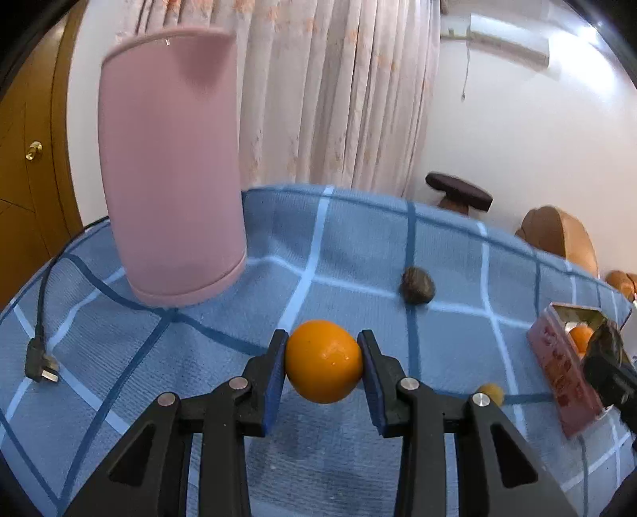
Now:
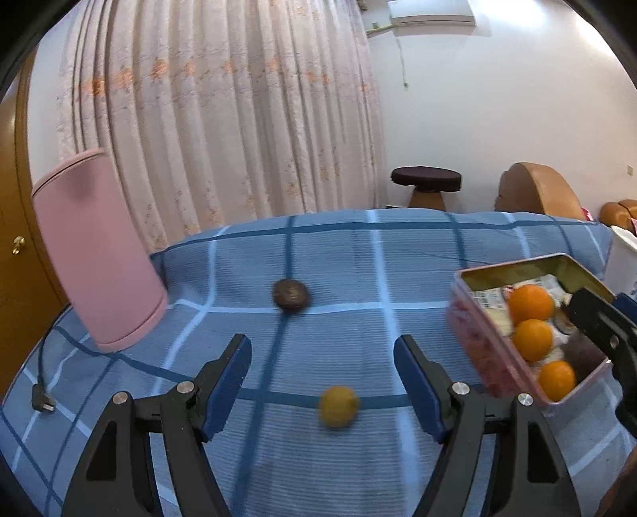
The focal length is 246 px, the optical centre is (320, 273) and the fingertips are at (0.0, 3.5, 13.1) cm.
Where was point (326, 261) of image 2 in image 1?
[443, 259]
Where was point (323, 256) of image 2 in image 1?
[442, 254]
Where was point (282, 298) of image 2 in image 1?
[417, 286]
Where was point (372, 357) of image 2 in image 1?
[493, 361]
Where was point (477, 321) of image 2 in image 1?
[562, 346]
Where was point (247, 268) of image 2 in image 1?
[364, 241]
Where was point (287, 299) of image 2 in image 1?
[422, 289]
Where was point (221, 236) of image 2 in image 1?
[334, 197]
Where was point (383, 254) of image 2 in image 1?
[489, 268]
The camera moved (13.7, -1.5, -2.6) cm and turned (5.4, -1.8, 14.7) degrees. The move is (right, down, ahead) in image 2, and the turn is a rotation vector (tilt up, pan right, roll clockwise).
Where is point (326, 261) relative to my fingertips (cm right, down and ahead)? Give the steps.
Match in image 1: (443, 259)
Lens distortion: too large to triangulate
Depth ~ 27.8 cm
Right of the camera = (x - centre x) * depth / focal length = (326 - 320) * 27.8 / 246 = 0.7 cm
Down from the camera = (y - centre y) * depth / focal length = (261 - 273) * 27.8 / 246 = -1.4 cm
From the fingertips = (right, down, depth) - fingertips = (0.7, -1.4, 27.8) - (0.0, 3.5, 13.1) = (0.7, -4.9, 14.7) cm
Is that point where the fingertips would close? no
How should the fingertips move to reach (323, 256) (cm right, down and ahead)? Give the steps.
Match in image 1: (442, 254)
Lens distortion: too large to triangulate
Depth ~ 28.0 cm
Right of the camera = (x - centre x) * depth / focal length = (323 - 320) * 28.0 / 246 = 0.3 cm
Down from the camera = (y - centre y) * depth / focal length = (256 - 273) * 28.0 / 246 = -1.9 cm
From the fingertips = (right, down, depth) - fingertips = (0.3, -1.9, 28.0) - (0.0, 3.5, 13.1) = (0.3, -5.4, 14.9) cm
Is that point where the fingertips would close? no
